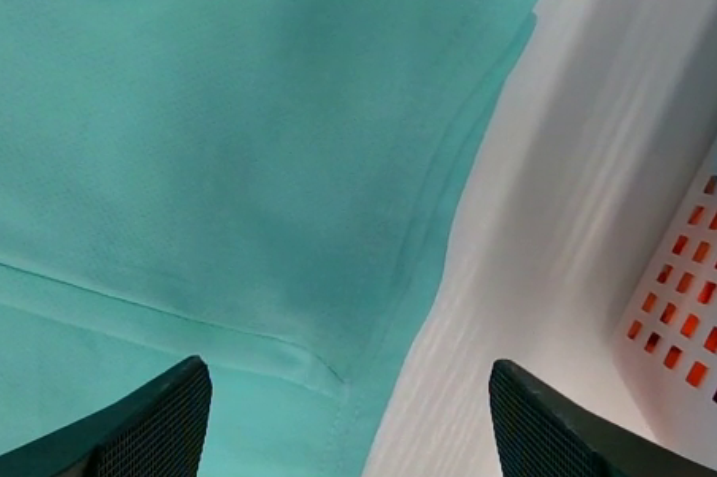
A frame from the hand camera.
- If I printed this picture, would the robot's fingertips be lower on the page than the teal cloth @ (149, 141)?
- Yes.
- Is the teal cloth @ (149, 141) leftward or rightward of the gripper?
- Left, as far as I can tell.
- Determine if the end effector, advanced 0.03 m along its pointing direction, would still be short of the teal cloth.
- yes
